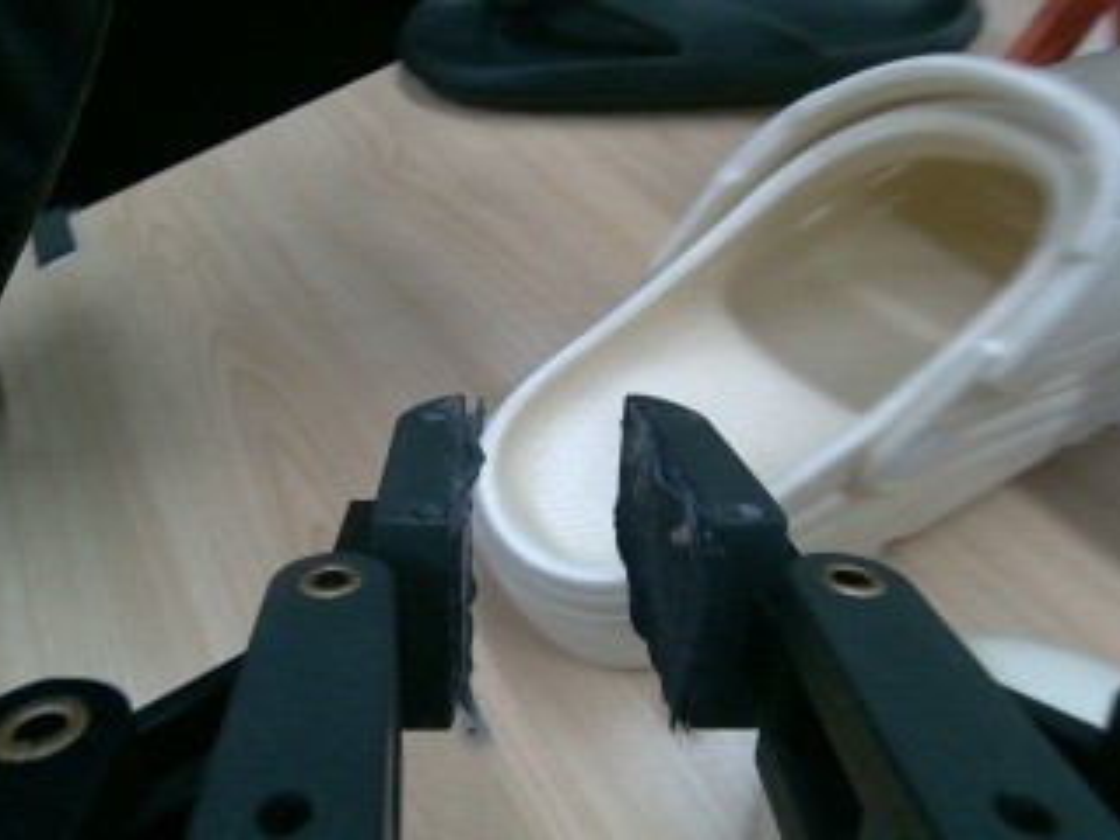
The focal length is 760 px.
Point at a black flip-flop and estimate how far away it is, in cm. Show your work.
Pixel: (505, 54)
Edges: (400, 54), (918, 54)
Size in the image = 918 − 400 = 518 px
True size ≈ 25.0 cm
Distance from the camera = focal length × true size ÷ size in the image = 760 × 25.0 ÷ 518 = 36.7 cm
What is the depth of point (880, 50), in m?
0.33
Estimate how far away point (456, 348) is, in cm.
29.8
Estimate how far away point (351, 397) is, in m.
0.29
